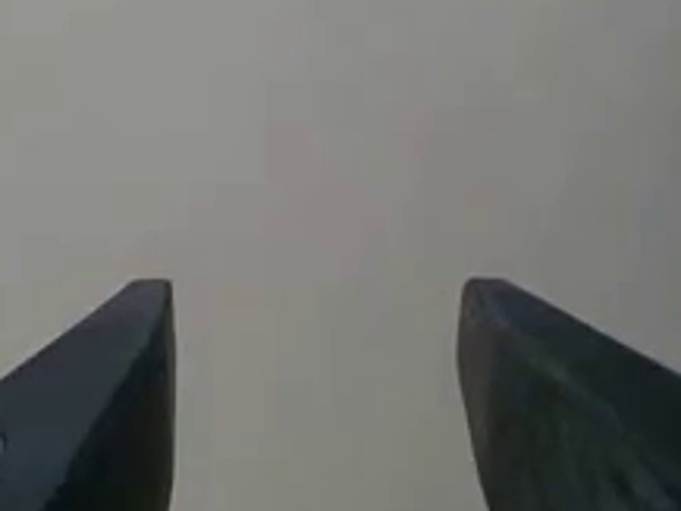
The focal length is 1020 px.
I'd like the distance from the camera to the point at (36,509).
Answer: From the lens, the point at (36,509) is about 6.1 cm away.
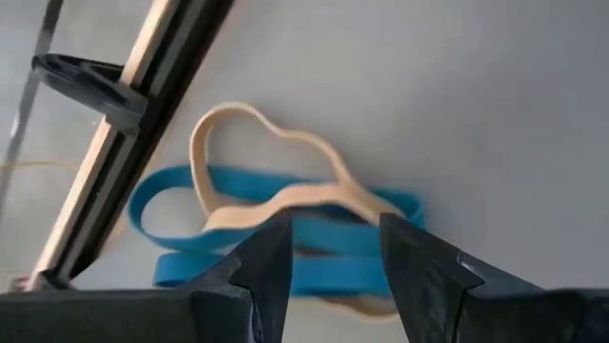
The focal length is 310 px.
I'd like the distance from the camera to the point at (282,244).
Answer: From the lens, the point at (282,244) is about 8.4 cm away.
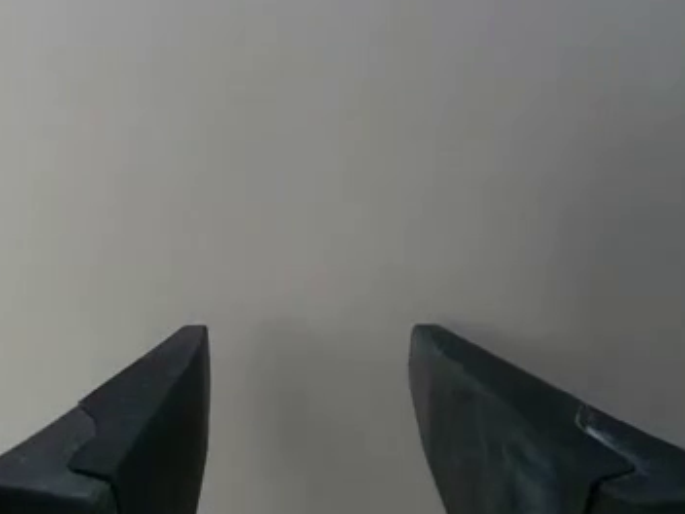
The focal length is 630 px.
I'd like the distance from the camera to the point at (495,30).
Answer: From the lens, the point at (495,30) is about 12.4 cm away.
